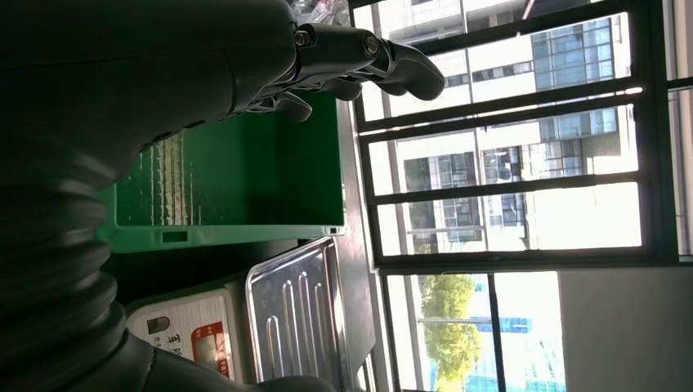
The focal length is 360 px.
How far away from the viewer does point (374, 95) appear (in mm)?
3209

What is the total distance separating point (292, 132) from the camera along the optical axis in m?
0.545
